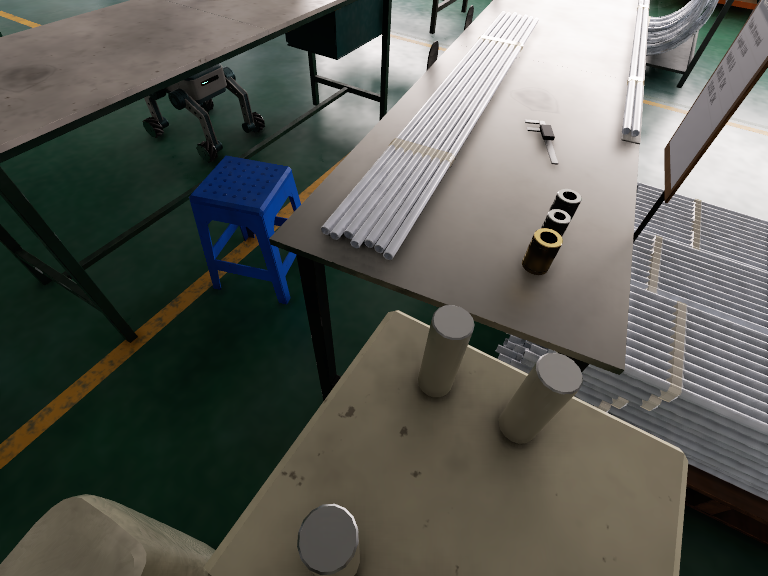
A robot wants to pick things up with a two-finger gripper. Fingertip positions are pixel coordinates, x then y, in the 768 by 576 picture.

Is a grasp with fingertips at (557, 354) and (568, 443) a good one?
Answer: Yes

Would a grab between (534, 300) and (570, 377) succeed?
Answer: No

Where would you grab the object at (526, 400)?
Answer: [[513, 368], [576, 418]]

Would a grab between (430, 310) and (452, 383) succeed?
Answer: Yes

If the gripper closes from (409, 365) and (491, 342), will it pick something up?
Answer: Yes

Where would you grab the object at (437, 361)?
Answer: [[414, 333], [479, 354]]

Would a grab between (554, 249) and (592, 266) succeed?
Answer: No

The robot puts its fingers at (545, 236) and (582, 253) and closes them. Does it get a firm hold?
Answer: No

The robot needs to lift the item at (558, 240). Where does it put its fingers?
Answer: [[523, 243], [561, 258]]

